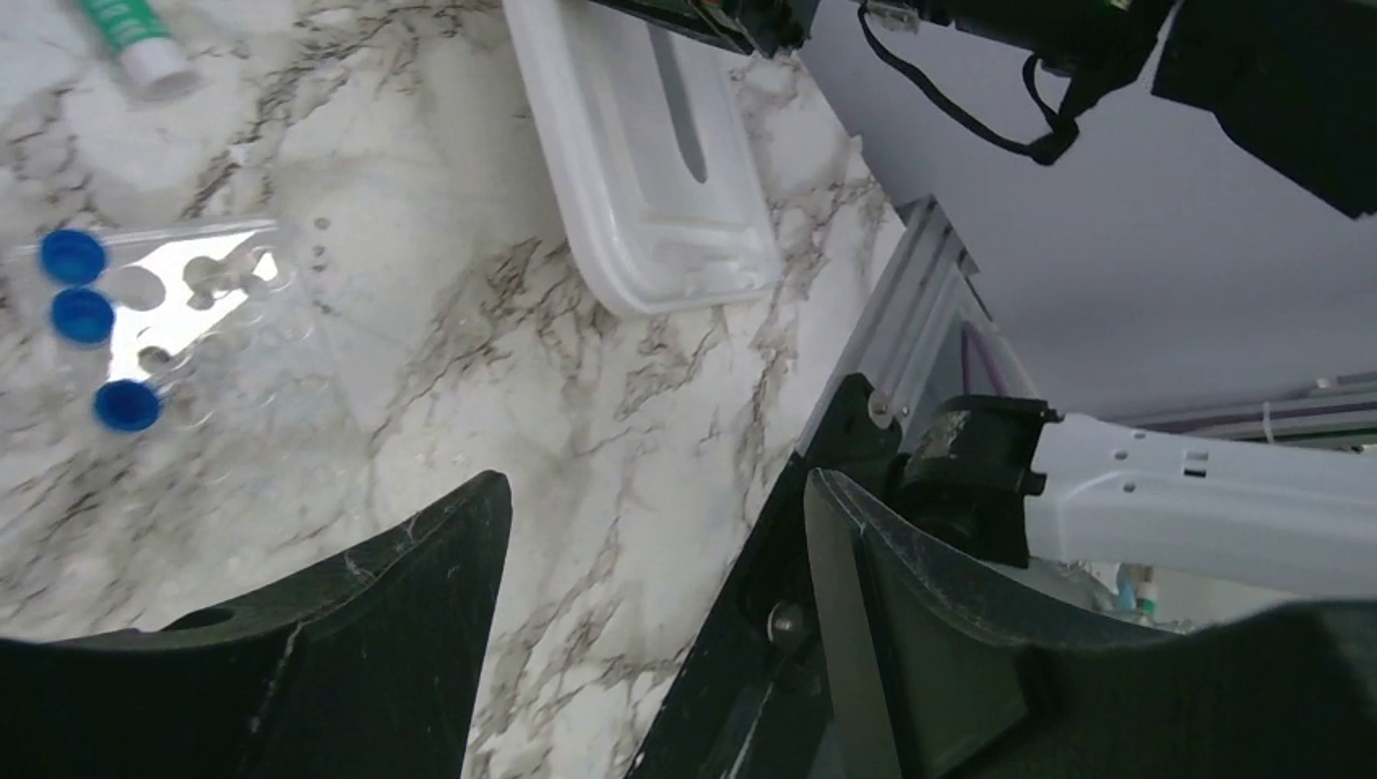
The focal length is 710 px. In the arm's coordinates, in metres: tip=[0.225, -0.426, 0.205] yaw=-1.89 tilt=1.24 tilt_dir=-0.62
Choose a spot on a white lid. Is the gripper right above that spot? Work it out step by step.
White lid: at (155, 64)
Where the gripper would land: (373, 530)
Error right in the picture ≈ -0.098 m
Error up in the picture ≈ 0.154 m
Picture right, in the arm's axes = (cos(yaw), sin(yaw)) = (cos(-1.89), sin(-1.89)) = (-0.314, -0.949)
Picture up, in the arm's axes = (-sin(yaw), cos(yaw)) = (0.949, -0.314)
Move = error right * picture right + error up * picture up = -0.098 * (-0.314, -0.949) + 0.154 * (0.949, -0.314) = (0.177, 0.045) m
Target = tip + move = (0.225, -0.426) + (0.177, 0.045) = (0.402, -0.381) m
Length of the move = sqrt(0.177^2 + 0.045^2) = 0.183 m
Lined up (within 0.02 m)? 0.183 >= 0.02, so no
